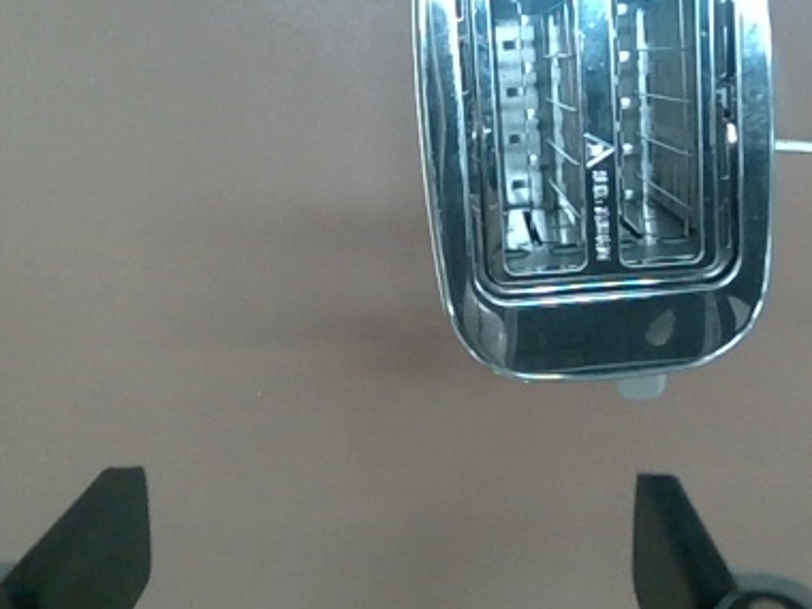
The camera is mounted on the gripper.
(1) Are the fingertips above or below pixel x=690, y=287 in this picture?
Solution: The fingertips appear below pixel x=690, y=287 in the picture.
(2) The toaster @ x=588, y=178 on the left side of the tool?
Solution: no
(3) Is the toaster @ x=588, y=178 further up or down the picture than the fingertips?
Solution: In the picture, the toaster @ x=588, y=178 appears further up.
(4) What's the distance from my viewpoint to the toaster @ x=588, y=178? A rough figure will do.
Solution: The distance from the camera to the toaster @ x=588, y=178 is 365mm.
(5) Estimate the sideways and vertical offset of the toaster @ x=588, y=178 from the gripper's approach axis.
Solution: To center the toaster @ x=588, y=178 on the tool axis, the gripper moves 72mm right and 42mm up.
